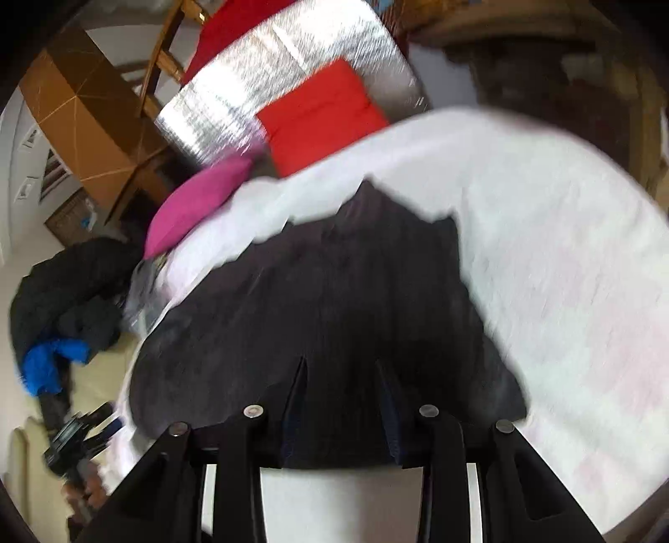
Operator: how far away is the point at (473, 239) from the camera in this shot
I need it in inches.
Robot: approx. 9.0 in
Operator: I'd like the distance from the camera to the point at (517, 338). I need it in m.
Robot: approx. 0.152 m
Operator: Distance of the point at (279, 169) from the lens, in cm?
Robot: approx. 78.0 cm
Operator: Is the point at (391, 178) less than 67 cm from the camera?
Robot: yes
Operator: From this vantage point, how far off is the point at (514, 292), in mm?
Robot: approx. 174 mm
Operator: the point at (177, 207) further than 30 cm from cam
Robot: yes
